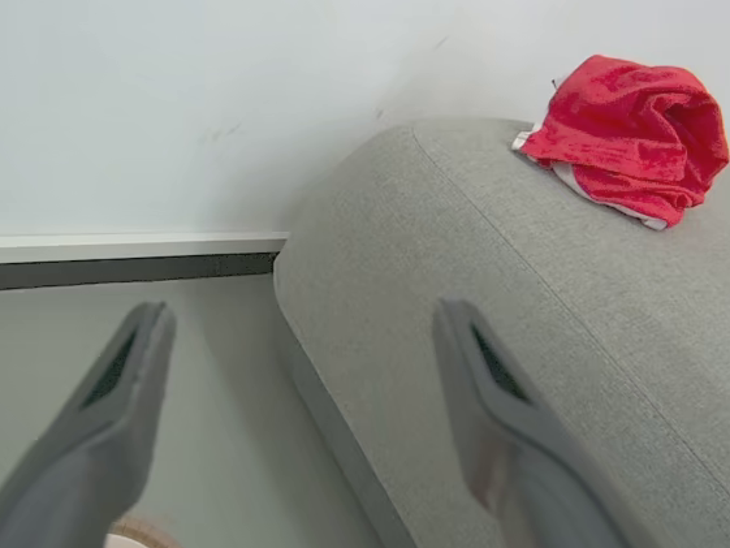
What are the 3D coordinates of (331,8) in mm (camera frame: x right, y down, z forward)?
(-33, -253, 600)

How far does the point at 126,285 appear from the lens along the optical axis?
0.70 meters

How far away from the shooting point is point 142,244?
2.220ft

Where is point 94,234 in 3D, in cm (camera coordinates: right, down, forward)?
(-28.5, -4.1, 64.0)

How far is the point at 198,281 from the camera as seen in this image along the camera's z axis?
774 mm

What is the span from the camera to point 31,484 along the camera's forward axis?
0.223 ft

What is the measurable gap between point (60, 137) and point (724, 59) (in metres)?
1.02

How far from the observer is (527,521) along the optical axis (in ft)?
0.24

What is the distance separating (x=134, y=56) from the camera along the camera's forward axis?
0.52 m

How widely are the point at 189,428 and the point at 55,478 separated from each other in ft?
1.90

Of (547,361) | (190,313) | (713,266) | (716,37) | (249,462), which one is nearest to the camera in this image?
(547,361)

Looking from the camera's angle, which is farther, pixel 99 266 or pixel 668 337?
pixel 99 266

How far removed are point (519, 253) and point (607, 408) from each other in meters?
0.12

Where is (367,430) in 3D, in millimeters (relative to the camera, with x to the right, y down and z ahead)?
(1, 137, 563)

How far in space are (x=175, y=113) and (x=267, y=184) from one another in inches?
6.43

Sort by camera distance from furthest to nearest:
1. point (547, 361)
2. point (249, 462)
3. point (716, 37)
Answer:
point (716, 37) → point (249, 462) → point (547, 361)

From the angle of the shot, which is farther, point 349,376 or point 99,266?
point 99,266

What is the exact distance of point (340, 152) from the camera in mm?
756

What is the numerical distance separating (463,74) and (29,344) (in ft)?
1.88

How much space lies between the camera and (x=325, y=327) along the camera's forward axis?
595mm

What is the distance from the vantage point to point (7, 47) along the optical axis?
457 mm

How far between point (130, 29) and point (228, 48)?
0.10 meters

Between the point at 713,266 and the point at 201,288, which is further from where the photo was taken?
the point at 201,288
